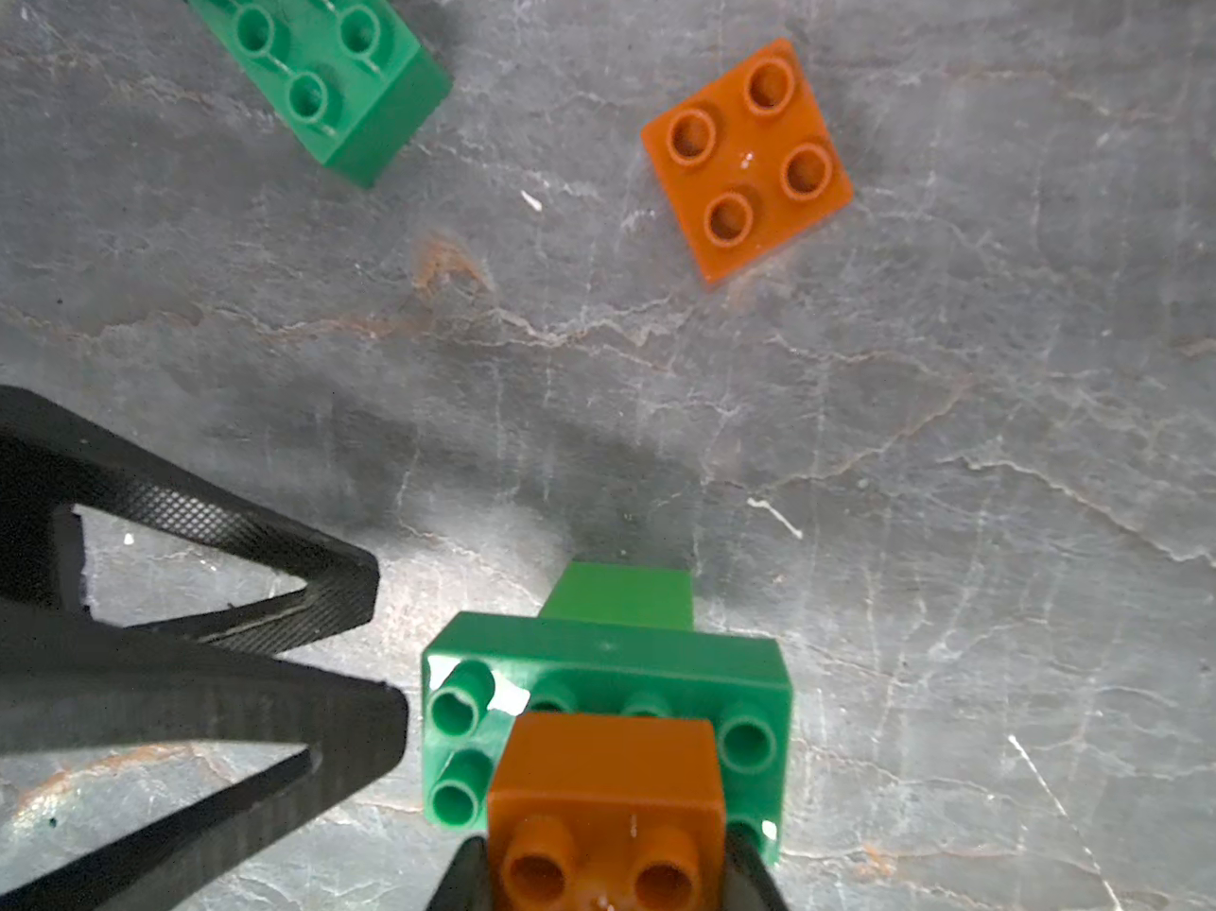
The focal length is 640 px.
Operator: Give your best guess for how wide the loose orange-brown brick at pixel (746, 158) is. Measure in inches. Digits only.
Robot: 1.3
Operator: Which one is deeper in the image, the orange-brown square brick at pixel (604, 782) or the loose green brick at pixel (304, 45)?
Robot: loose green brick
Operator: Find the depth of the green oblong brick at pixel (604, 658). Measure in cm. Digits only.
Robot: 11.0
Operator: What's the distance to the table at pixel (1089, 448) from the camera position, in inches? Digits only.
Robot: 5.6
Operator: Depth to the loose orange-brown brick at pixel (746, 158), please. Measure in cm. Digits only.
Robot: 12.5
